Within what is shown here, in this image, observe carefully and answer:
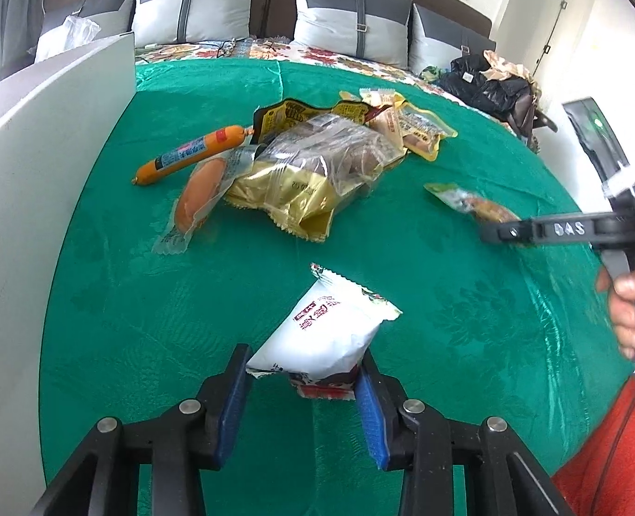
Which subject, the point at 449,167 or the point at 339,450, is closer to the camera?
the point at 339,450

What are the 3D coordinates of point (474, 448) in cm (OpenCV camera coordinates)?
(4.6, 5.3, 5.9)

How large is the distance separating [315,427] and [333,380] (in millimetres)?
37

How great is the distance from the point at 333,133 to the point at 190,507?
0.199 meters

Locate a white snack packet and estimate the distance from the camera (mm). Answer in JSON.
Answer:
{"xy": [325, 331], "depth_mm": 95}

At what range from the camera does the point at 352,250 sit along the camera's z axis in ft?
0.611

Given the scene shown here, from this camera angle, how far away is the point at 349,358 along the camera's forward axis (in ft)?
0.300

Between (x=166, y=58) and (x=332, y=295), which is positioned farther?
(x=166, y=58)

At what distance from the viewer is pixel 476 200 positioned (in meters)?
0.237

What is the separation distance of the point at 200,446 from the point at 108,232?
159 millimetres

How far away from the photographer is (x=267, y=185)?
0.165 m

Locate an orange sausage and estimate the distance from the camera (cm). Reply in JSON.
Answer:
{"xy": [190, 155], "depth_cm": 17.6}

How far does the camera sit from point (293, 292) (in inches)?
6.19

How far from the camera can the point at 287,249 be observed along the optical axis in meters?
0.175

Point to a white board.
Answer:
(9,192)

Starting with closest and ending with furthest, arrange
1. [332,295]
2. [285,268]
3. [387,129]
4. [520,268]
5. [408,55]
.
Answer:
[332,295]
[285,268]
[520,268]
[387,129]
[408,55]

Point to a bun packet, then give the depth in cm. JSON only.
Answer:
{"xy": [324, 165], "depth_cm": 15.4}

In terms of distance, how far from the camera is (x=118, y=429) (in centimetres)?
5.4

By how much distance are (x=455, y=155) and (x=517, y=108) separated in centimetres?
117.8

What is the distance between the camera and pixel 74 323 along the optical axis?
0.111 m

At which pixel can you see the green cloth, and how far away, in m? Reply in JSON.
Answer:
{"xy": [460, 285], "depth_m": 0.190}

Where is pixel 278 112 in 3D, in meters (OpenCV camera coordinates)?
(-0.027, -0.105, 0.184)
